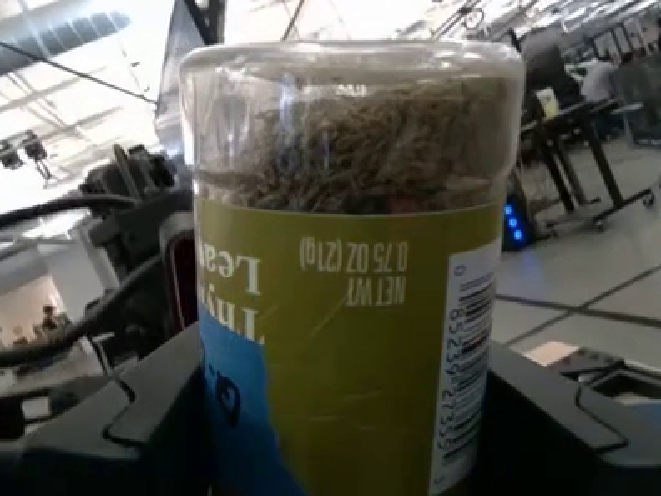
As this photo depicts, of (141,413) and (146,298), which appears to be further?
(146,298)

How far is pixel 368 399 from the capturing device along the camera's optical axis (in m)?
0.065

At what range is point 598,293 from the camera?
329.1 centimetres

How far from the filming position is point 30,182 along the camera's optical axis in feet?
13.347

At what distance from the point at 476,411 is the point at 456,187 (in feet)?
0.106

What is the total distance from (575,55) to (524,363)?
5.581m

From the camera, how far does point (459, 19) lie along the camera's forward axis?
4.966 metres

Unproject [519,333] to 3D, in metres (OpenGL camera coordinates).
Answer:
(1.068, -0.486, -3.213)

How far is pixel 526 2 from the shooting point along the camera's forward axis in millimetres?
4986

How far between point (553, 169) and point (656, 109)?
0.866 metres

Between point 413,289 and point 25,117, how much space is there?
4690 mm

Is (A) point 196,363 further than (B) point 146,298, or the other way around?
(B) point 146,298

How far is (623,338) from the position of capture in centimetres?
269.1

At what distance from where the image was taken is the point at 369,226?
0.061 meters

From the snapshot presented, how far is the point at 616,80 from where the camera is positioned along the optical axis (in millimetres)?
4613

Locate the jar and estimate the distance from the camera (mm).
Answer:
[351,278], 62 mm

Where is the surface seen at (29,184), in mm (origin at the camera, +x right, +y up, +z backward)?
(-2376, 500, -4064)

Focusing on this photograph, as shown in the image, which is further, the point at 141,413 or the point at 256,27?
the point at 256,27
